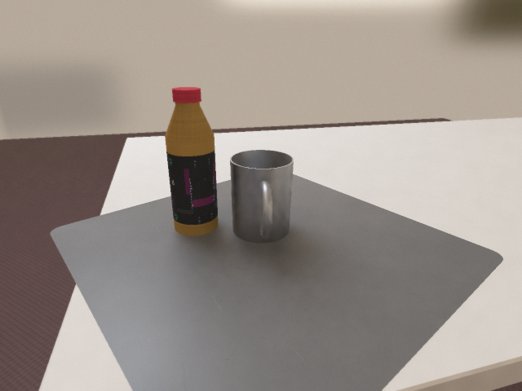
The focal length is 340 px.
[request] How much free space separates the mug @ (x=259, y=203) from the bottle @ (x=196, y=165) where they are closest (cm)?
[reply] 2
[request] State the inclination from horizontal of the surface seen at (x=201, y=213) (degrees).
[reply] 90
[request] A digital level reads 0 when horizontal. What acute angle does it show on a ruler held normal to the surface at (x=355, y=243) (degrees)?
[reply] 90
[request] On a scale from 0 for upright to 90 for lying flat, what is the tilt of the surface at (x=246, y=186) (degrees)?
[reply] 1
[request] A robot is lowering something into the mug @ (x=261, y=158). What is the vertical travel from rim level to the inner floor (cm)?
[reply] 9
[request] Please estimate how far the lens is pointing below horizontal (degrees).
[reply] 24
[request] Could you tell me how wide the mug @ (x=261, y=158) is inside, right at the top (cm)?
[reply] 7
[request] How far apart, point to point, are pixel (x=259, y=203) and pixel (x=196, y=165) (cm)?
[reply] 8
